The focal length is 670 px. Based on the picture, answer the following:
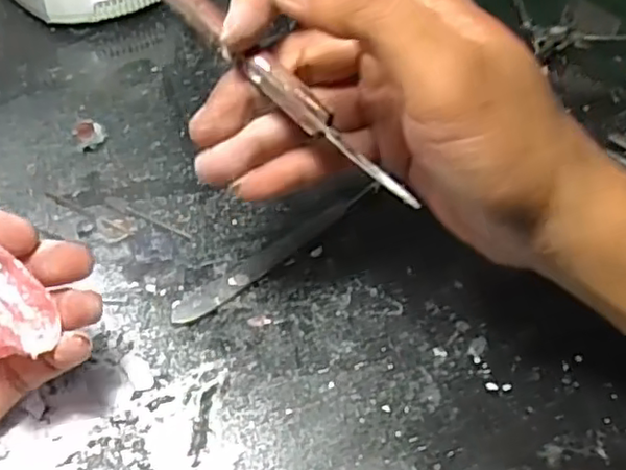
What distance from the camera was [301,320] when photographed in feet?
0.96

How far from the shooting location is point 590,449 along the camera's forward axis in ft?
0.83

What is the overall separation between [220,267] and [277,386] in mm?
68

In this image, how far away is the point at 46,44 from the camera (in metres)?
0.44

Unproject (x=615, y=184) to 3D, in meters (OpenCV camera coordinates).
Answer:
(0.093, -0.016, 0.205)

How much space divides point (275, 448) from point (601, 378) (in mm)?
135

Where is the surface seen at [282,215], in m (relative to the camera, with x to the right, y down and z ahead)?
(-0.015, -0.010, 0.333)

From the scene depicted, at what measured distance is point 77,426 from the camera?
254 millimetres

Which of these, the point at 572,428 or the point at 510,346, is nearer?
the point at 572,428

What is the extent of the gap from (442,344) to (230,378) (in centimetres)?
9.1

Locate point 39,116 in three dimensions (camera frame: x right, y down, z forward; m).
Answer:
(-0.161, -0.069, 0.390)

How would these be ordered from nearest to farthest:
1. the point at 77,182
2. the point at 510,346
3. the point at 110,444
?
the point at 110,444, the point at 510,346, the point at 77,182

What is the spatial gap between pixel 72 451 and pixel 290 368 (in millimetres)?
88

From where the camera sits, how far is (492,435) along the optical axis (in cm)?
25.7

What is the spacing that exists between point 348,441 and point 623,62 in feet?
1.07

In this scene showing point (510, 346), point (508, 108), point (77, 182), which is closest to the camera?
point (508, 108)

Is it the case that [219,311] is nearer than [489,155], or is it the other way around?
[489,155]

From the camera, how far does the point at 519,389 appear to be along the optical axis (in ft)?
0.88

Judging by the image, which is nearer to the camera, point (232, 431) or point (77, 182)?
point (232, 431)

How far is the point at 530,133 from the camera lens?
0.647 feet

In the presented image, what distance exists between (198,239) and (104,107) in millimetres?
127

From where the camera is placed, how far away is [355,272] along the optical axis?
1.022ft

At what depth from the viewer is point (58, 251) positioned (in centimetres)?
22.9
